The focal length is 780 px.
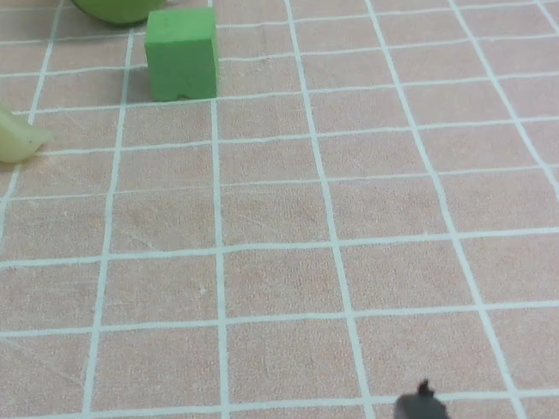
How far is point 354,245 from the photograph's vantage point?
335 mm

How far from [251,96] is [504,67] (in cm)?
13.8

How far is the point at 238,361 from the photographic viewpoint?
286 mm

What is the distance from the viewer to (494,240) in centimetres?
33.7

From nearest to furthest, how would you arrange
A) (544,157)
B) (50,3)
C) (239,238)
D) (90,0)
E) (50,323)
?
1. (50,323)
2. (239,238)
3. (544,157)
4. (90,0)
5. (50,3)

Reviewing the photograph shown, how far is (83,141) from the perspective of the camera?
0.40 m

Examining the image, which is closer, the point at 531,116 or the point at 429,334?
the point at 429,334

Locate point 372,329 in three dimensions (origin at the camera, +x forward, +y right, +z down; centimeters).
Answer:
(29.9, 3.5, 4.6)

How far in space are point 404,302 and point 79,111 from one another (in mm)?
210

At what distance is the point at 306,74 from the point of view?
1.452 feet

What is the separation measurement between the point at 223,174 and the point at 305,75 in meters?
0.10

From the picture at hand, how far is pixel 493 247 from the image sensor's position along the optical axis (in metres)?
0.33

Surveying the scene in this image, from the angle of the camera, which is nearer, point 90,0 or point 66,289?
point 66,289

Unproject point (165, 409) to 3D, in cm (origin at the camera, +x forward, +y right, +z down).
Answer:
(26.9, -4.0, 7.0)

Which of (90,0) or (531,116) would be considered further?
(90,0)

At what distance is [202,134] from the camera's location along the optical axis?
40.0cm

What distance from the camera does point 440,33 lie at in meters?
0.47

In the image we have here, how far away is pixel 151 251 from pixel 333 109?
136 millimetres

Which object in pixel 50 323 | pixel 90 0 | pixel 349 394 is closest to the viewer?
pixel 349 394

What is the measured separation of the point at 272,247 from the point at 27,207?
0.386 feet

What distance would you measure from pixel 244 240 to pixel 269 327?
51 millimetres

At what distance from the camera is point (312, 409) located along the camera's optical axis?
0.884 ft

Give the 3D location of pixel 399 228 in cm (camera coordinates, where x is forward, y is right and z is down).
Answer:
(34.3, 5.1, 0.9)
